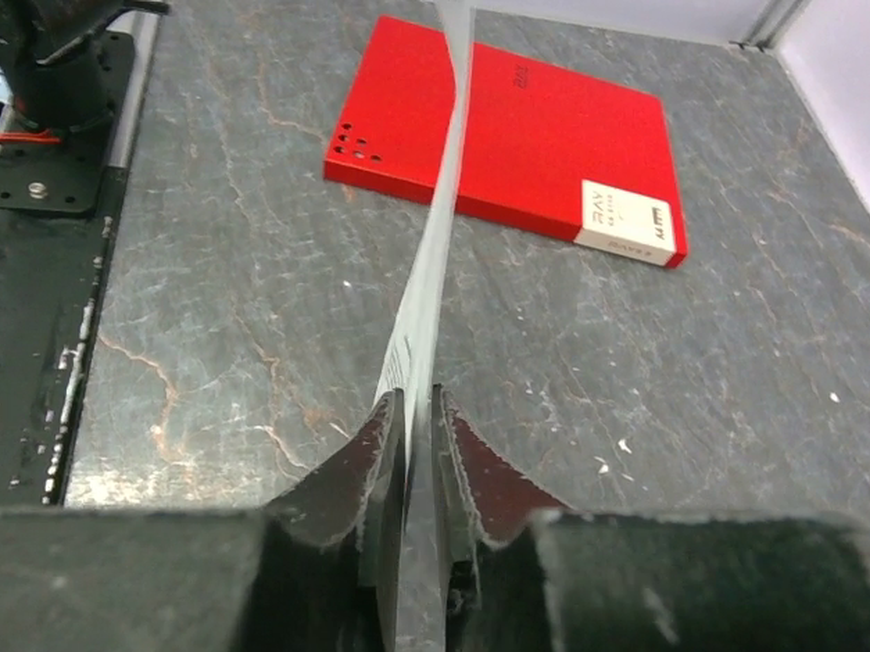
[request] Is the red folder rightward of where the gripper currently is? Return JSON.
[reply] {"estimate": true}
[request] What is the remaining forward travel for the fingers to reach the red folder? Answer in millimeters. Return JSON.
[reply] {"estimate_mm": 356}
